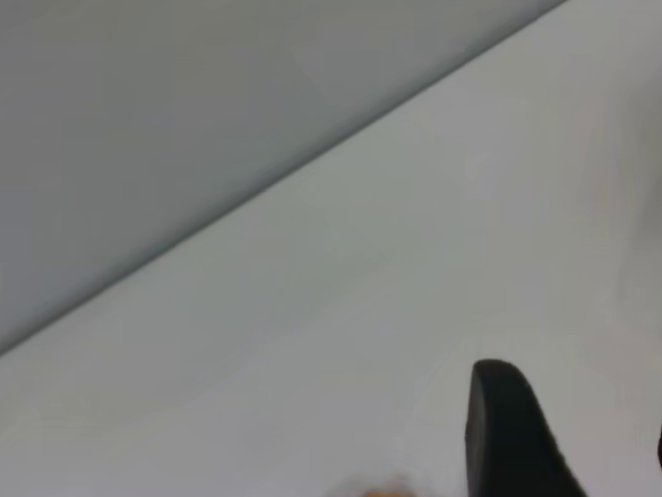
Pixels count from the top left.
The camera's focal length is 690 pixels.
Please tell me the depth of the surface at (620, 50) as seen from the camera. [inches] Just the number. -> 20.4
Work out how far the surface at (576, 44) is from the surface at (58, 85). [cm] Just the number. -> 37.1
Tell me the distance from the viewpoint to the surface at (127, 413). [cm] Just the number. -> 47.6
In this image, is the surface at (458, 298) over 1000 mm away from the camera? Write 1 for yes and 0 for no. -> 0
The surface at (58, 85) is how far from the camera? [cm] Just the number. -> 39.2
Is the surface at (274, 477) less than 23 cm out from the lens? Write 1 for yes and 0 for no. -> 0
